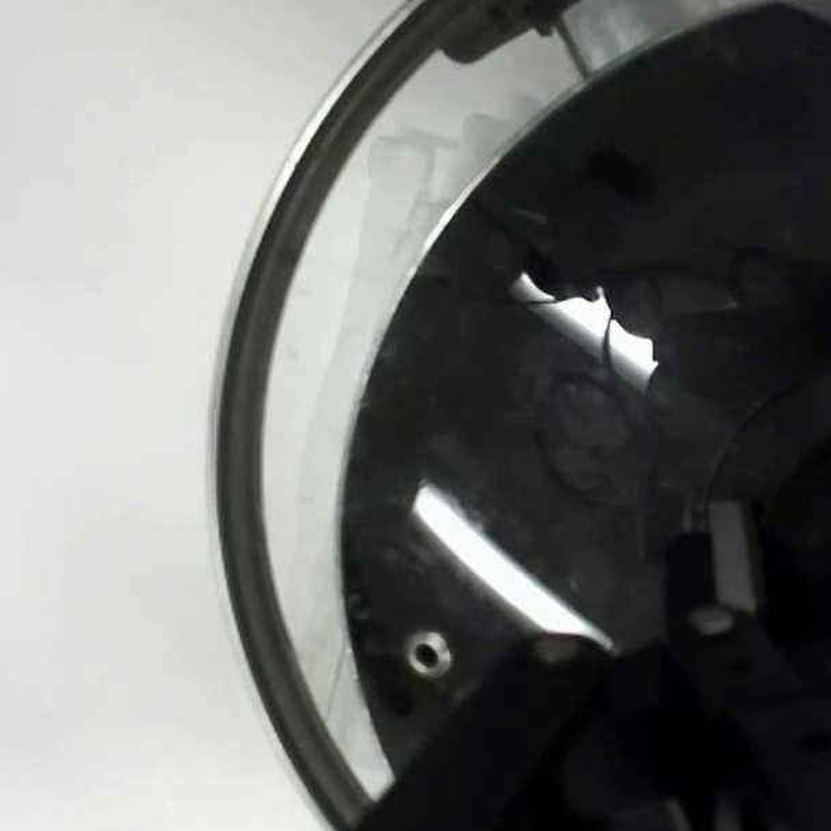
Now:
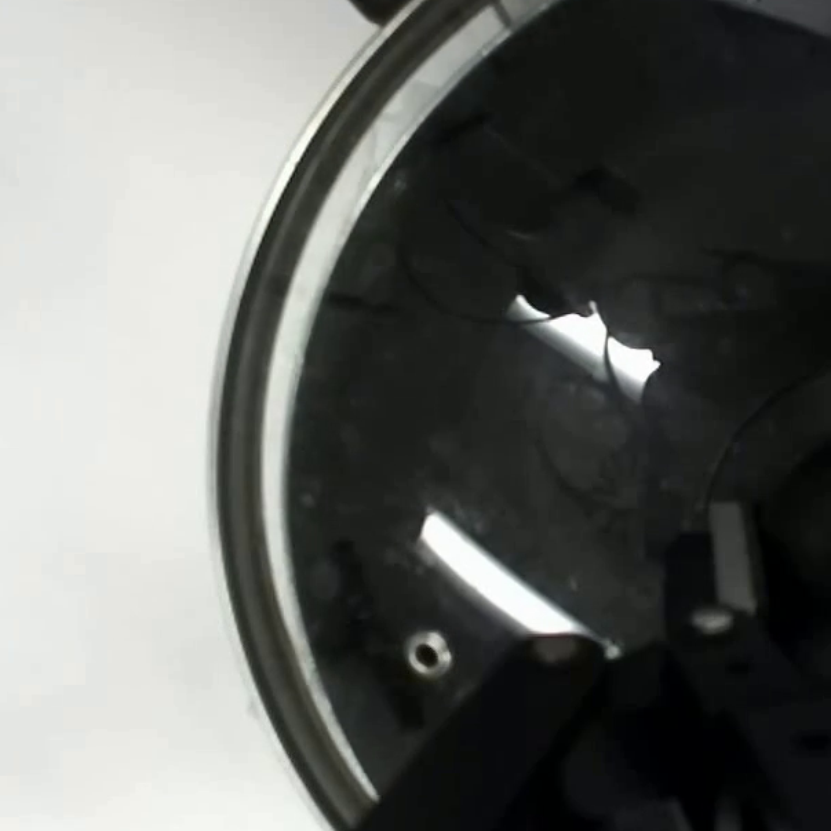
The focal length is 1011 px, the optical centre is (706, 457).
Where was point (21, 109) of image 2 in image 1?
[83, 108]
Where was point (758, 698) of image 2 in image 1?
on the gripper
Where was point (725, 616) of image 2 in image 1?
on the gripper
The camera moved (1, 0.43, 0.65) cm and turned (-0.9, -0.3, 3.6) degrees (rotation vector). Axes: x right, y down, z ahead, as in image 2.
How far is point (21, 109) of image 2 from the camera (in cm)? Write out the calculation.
Same point in image 1: (83, 108)
Lens distortion: small
Without the rotation = (83, 108) rotated by (0.9, 0.3, -3.6) degrees = (66, 131)
Shift in x = 66 - 21 = 45 px
Pixels from centre = 66 - 706 = -640 px
Depth = (focal length × move right - pixels from centre × move ahead) / shift = (1011 × 1 - (-640) × 0.65) / 45 = (1011 - (-416)) / 45 = 1427 / 45 = 31.7 cm
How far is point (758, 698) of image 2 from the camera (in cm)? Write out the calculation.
Same point in image 1: it moves with the camera, so can't triangulate
Depth by eye ≈ 10.7 cm
